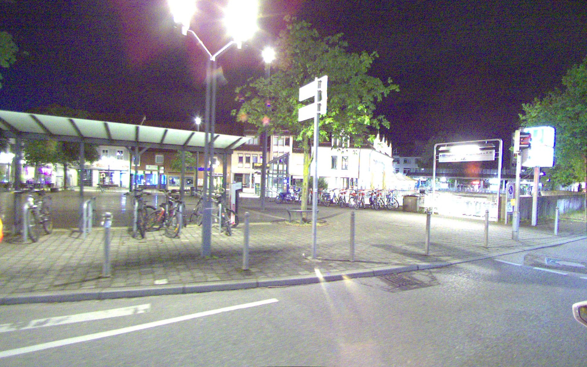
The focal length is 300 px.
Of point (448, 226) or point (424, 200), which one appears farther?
point (424, 200)

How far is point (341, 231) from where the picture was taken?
857 cm

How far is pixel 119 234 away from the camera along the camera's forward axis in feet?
23.5

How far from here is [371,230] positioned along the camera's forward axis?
9287 millimetres

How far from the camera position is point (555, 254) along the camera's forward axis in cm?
691

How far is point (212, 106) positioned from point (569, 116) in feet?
59.3

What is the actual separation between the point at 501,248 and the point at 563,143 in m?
11.4

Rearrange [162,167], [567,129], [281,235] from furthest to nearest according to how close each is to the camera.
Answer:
[162,167], [567,129], [281,235]

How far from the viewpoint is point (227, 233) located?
25.6 feet

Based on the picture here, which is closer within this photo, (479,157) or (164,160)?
(479,157)

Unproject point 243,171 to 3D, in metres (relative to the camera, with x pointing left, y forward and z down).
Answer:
(8.56, 49.36, -2.31)

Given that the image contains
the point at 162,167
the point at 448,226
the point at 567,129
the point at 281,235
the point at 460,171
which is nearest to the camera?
the point at 281,235

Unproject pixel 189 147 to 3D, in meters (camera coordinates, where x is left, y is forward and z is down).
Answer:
(3.05, 8.65, -1.05)

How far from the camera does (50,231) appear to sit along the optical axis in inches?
289

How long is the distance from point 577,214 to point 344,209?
1136cm

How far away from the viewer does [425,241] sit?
782cm

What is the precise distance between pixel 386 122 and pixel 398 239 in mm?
3900

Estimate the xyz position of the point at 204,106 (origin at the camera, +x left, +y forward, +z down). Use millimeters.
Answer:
(1663, 5449, -1379)

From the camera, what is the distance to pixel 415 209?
16.2 meters

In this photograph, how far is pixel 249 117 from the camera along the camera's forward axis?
9.75 metres

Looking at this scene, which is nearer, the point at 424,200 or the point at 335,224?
the point at 335,224

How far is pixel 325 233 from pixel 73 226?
672 cm

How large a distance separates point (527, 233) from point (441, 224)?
100 inches
